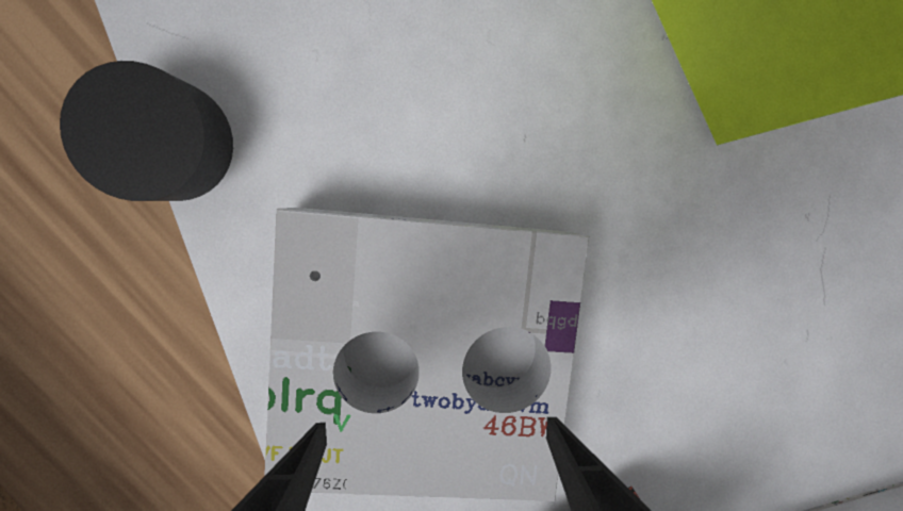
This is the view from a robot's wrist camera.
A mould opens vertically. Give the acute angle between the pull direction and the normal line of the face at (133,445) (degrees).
0°
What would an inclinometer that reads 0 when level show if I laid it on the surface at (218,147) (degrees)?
90°
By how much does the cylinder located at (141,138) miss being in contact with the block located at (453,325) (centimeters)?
3.1 cm
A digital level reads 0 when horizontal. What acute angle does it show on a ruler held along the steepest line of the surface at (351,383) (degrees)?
90°
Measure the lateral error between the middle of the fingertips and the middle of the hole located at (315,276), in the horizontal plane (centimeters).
6.3 cm
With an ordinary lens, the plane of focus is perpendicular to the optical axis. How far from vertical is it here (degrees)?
82°
